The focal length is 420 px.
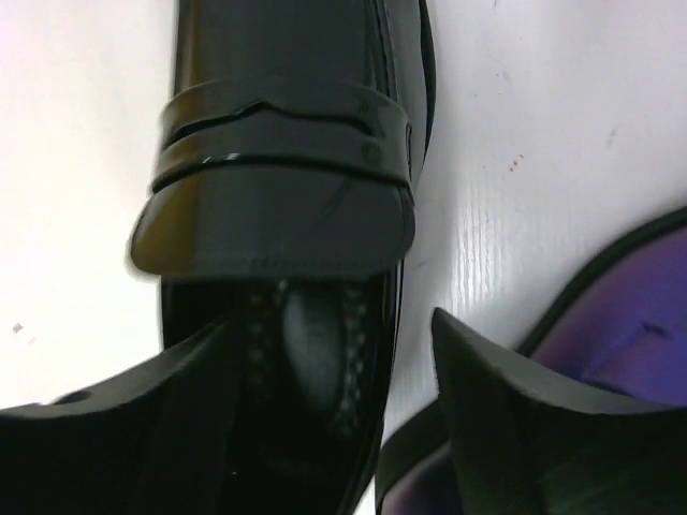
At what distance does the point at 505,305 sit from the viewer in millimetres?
205

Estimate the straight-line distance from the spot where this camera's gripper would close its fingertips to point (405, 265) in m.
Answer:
0.068

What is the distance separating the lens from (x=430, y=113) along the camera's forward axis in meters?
0.186

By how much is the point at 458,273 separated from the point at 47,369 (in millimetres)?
243

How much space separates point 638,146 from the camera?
0.181 metres

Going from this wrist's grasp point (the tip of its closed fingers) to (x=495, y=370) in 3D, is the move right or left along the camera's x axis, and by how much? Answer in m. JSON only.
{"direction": "right", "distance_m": 0.034}

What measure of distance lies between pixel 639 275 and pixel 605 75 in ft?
0.279

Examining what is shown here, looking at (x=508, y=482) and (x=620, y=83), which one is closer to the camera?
(x=508, y=482)

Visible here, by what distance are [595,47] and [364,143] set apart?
12.3 cm

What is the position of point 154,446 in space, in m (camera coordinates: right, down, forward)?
(-0.034, 0.034, 0.076)

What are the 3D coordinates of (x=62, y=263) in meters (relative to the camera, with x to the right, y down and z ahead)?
(-0.153, 0.003, 0.227)

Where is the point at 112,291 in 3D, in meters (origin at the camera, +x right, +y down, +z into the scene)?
(-0.125, 0.018, 0.228)

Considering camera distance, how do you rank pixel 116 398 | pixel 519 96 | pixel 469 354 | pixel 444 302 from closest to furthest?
pixel 116 398
pixel 469 354
pixel 519 96
pixel 444 302

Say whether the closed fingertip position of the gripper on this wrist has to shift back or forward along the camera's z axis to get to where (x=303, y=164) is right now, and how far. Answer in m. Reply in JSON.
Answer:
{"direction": "back", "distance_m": 0.030}

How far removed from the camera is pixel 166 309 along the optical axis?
0.140 meters

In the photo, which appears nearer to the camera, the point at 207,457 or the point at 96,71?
the point at 207,457

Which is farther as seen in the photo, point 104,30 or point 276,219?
point 104,30

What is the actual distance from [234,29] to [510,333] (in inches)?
7.02

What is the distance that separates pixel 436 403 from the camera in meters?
0.220

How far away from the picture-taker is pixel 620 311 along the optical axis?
16.2cm

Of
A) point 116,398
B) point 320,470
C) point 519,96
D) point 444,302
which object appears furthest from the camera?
point 444,302

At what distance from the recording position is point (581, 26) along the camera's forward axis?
0.564 ft

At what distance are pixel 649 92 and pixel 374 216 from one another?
144 millimetres

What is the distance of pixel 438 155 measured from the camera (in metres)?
0.191

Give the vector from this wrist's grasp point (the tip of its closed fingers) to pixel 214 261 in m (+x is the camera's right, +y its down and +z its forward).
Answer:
(-0.030, -0.020, -0.043)

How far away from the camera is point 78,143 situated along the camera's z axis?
209mm

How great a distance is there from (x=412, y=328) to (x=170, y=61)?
0.569 ft
